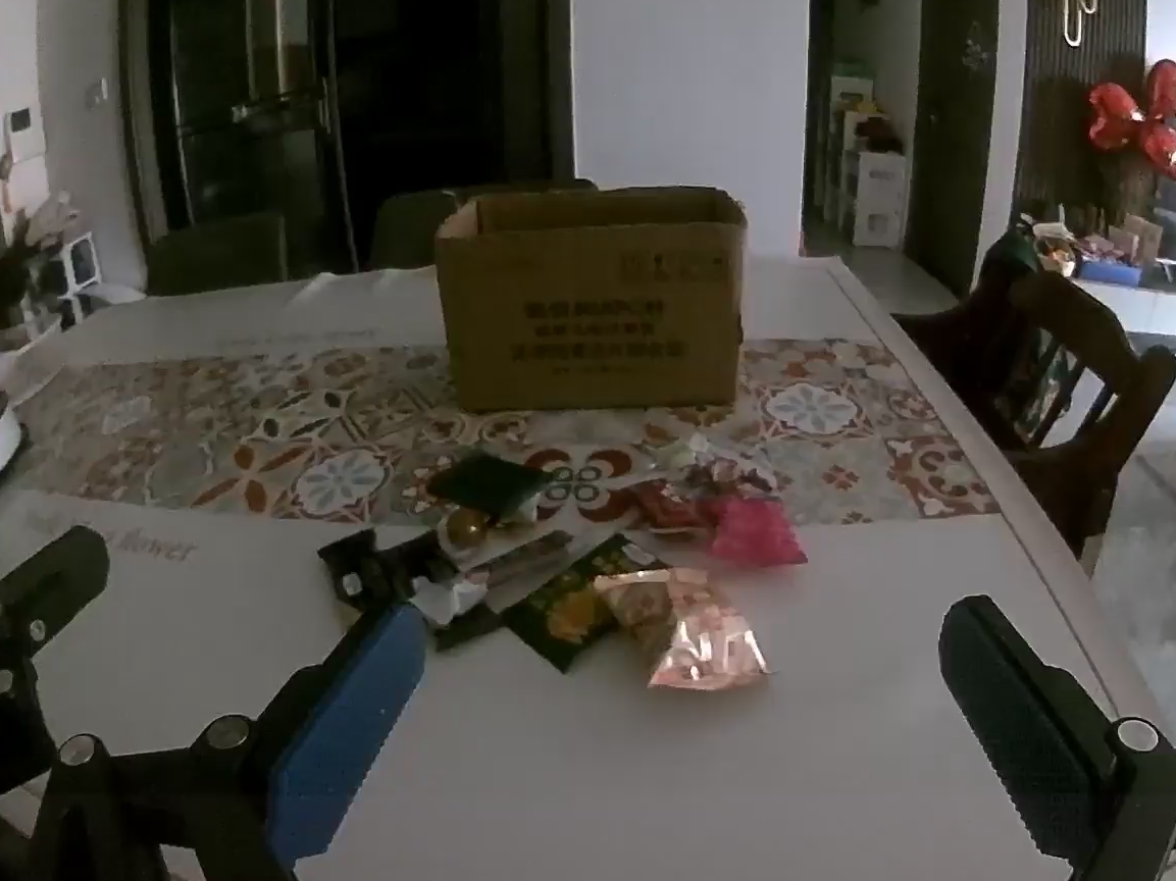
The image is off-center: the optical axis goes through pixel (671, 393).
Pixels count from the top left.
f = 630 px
**Question:** Estimate the camera-relative 3D coordinates of the puffy gold foil biscuit packet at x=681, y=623. Units: m. Axes: x right, y down, z forward.
**Answer:** (-0.001, 0.093, 0.266)

